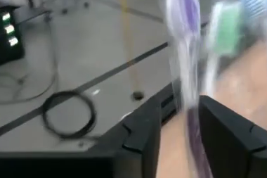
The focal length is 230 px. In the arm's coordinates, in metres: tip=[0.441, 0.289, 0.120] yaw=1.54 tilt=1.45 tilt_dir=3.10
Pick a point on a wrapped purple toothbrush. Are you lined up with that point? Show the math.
Wrapped purple toothbrush: pixel (185, 12)
Going straight down, the gripper lands at: (178, 103)
Gap right in the picture ≈ 0.002 m
Gap up in the picture ≈ 0.018 m
Picture right, in the arm's axes = (cos(yaw), sin(yaw)) = (cos(1.54), sin(1.54)) = (0.031, 1.000)
Picture up, in the arm's axes = (-sin(yaw), cos(yaw)) = (-1.000, 0.031)
Move = gap right · picture right + gap up · picture up = 0.002 · (0.031, 1.000) + 0.018 · (-1.000, 0.031) = (-0.018, 0.003) m
Target = tip + move = (0.441, 0.289) + (-0.018, 0.003) = (0.423, 0.292) m
Distance to move = √((-0.018)² + 0.003²) = 0.018 m
Lined up (within 0.02 m)? 0.018 < 0.02, so yes
